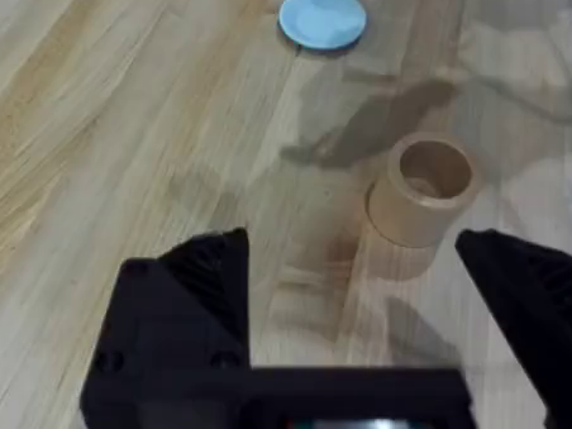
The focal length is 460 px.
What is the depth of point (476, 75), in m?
0.401
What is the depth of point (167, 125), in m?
0.377
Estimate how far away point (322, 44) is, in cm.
40.8
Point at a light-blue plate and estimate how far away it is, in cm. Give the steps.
Location: (322, 15)
Endpoints: (279, 18), (366, 18)
Apparent size = 366 - 279 = 87 px
Real size ≈ 8.0 cm
Depth = focal length * real size / apparent size = 460 * 8.0 / 87 = 42.3 cm
